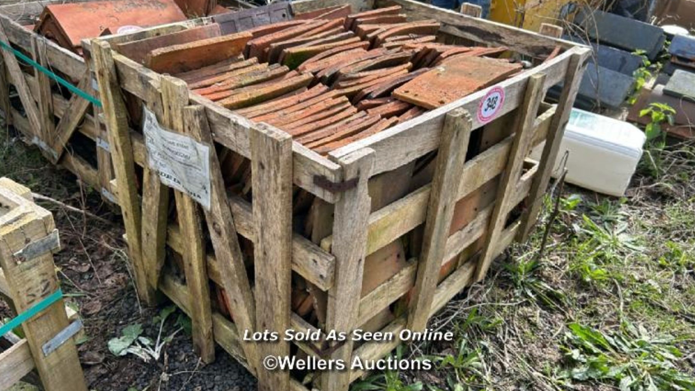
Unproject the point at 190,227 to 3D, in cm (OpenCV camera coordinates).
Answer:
(-73, 15, 245)

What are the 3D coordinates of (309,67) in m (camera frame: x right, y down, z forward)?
(-0.19, -0.63, 2.62)

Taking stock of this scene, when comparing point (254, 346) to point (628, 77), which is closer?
point (254, 346)

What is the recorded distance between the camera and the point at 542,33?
3374mm

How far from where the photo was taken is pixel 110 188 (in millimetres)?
3738

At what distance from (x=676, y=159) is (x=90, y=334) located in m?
4.97

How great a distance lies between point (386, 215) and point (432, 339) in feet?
4.26

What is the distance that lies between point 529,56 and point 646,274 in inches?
71.9

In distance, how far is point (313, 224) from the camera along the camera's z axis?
2054mm

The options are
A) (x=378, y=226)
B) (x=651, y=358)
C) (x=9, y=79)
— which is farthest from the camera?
(x=9, y=79)

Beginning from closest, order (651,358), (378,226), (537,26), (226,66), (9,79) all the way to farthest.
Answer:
(378,226)
(226,66)
(651,358)
(9,79)
(537,26)

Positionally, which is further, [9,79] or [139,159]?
[9,79]

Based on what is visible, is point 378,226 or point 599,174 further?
point 599,174

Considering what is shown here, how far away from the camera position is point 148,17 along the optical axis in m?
3.92

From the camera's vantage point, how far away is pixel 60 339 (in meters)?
2.13

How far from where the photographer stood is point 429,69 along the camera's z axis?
2735 millimetres

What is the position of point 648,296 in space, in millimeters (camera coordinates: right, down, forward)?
(2065, 693, 3630)

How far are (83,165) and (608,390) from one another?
3.86m

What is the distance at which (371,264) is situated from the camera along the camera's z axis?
2.35 meters

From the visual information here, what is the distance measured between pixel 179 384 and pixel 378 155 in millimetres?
1750

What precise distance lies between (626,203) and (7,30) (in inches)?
203

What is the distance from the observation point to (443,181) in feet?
7.53

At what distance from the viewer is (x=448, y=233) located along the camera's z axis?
2573 millimetres
